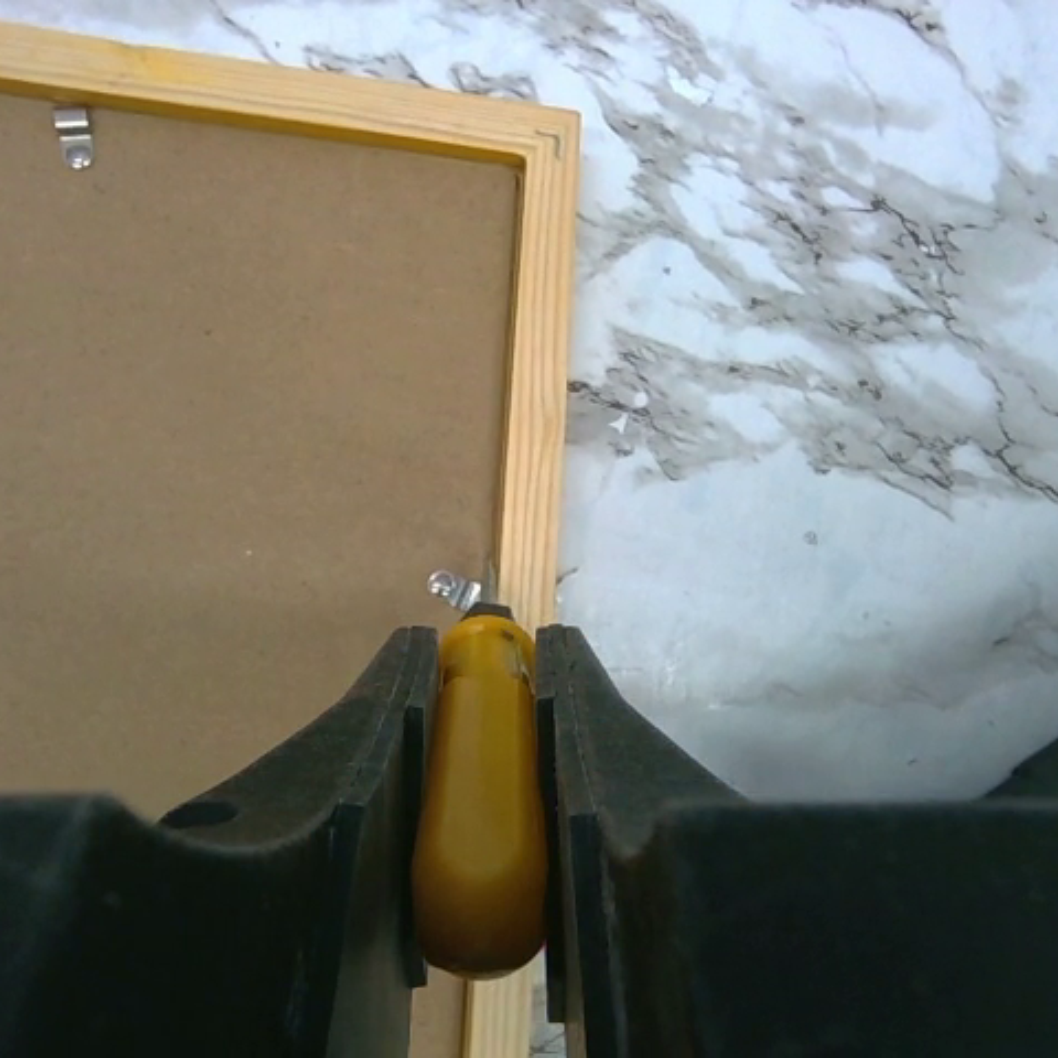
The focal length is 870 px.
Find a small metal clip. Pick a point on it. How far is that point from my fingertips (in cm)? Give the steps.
Where the fingertips would meet: pixel (493, 648), depth ≈ 14.9 cm
Small metal clip: pixel (69, 120), depth ≈ 21.9 cm
Ahead = object depth − fingertip depth = 21.9 − 14.9 = 7.0 cm
Right of the fingertips ≈ -11.1 cm
Down from the fingertips ≈ -12.5 cm
Total distance = √(ahead² + right² + down²) = √(7.0² + (-11.1)² + (-12.5)²) = 18.1 cm
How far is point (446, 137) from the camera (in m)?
0.229
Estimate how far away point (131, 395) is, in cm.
21.4
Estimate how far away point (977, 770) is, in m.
0.255
